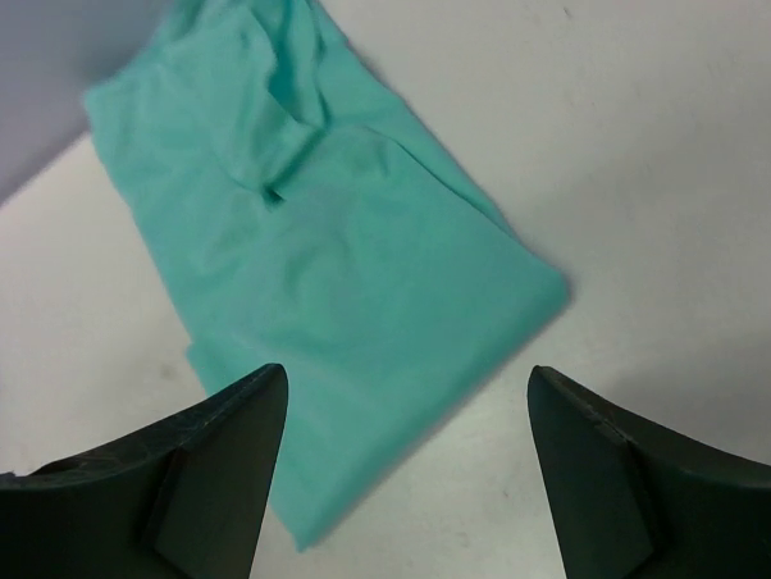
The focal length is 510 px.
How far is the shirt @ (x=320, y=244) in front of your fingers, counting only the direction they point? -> 14.8cm.
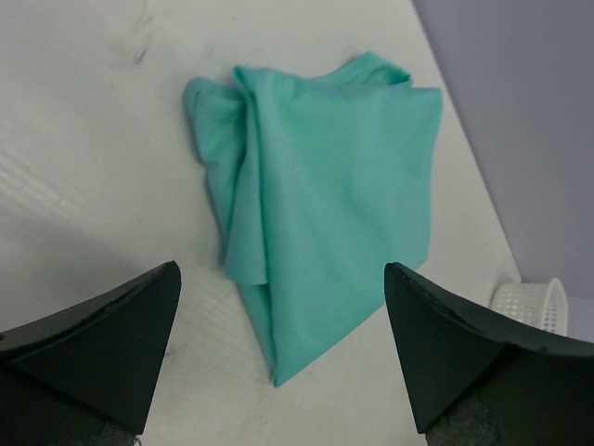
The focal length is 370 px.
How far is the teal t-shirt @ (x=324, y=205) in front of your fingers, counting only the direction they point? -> 10.7cm.
